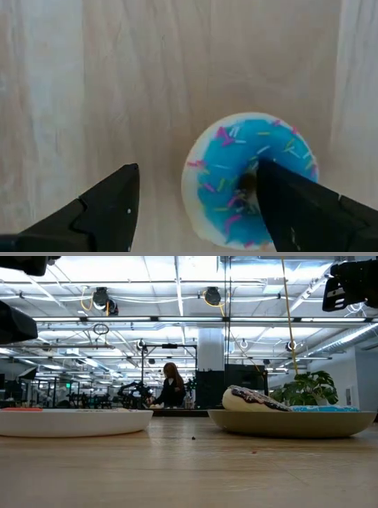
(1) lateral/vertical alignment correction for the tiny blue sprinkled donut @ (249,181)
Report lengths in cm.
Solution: You'd go 1.9 cm to the right and 0.3 cm down.
